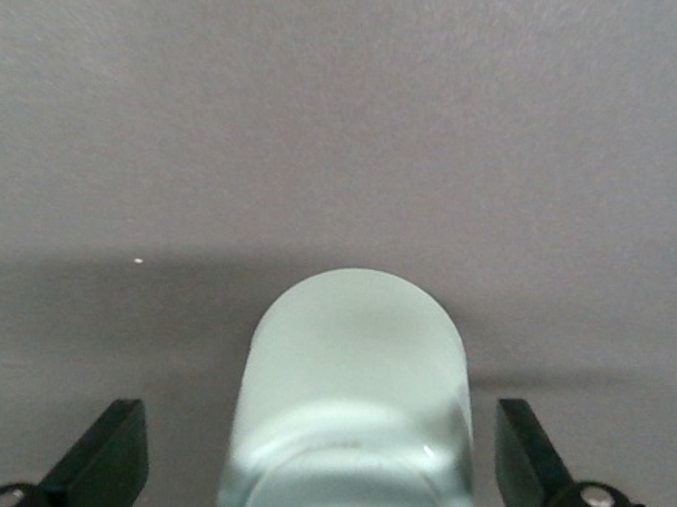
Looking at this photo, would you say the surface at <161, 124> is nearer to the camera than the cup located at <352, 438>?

nope

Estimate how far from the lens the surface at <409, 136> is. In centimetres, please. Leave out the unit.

19.5

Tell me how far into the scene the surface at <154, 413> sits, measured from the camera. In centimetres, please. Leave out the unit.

21.8

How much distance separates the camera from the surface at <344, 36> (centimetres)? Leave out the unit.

19.0

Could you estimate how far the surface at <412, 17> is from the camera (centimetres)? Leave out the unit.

18.8

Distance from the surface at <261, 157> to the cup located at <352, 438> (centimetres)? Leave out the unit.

10.7

